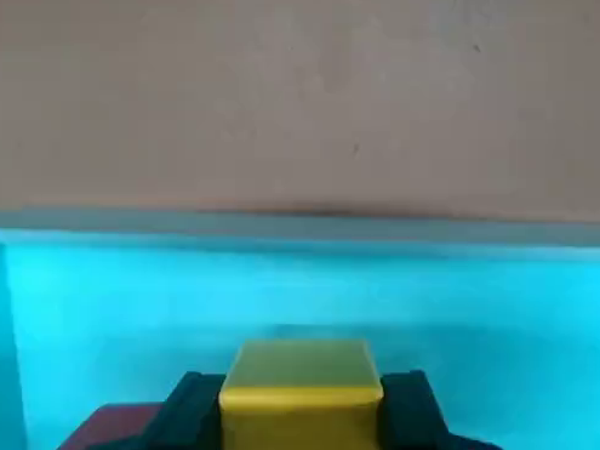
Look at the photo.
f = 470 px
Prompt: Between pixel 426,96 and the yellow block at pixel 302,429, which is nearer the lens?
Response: The yellow block at pixel 302,429

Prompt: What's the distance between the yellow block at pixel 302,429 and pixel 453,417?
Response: 12.7 cm

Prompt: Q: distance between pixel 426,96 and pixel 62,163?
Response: 16.5 cm

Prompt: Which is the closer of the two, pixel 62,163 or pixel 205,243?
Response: Pixel 205,243

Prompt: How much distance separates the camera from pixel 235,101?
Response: 20.9 cm

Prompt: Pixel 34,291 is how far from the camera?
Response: 23.3 cm

